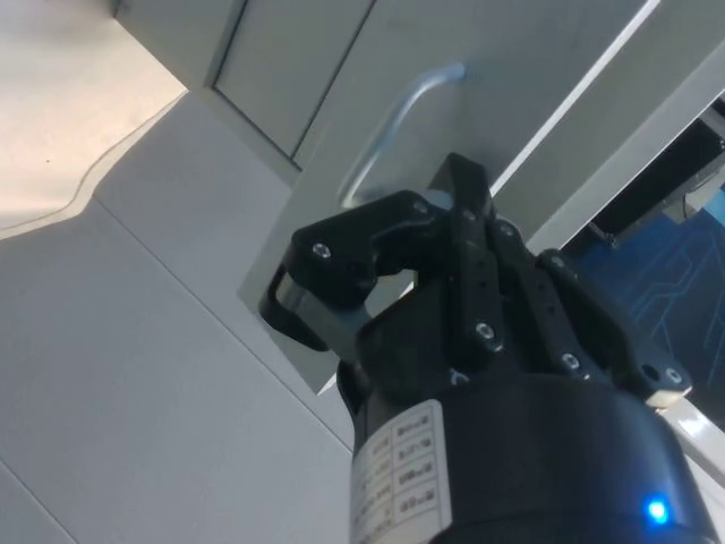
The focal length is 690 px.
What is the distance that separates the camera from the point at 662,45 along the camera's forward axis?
12.60 inches

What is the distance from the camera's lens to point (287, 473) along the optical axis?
1149 mm

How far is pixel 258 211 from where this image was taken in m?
1.254

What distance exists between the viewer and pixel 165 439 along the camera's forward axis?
45.06 inches

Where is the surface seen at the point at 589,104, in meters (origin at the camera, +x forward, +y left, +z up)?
(0.349, -0.112, 0.090)

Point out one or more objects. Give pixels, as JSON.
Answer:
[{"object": "curved metal handle", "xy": [391, 130]}]

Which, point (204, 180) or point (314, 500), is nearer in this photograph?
point (314, 500)

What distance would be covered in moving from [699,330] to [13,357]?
2.208 metres

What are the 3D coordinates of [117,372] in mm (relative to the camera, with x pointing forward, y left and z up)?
(1165, 418, -147)

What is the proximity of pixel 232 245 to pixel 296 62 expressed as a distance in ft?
2.709

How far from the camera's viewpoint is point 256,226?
4.095ft

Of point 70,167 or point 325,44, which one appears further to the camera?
point 70,167

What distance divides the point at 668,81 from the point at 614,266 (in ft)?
7.626

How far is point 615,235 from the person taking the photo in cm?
236.6

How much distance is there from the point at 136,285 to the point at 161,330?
0.093m

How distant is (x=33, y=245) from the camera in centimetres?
120.4

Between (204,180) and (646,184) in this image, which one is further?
(646,184)

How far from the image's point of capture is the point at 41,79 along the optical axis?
496 millimetres
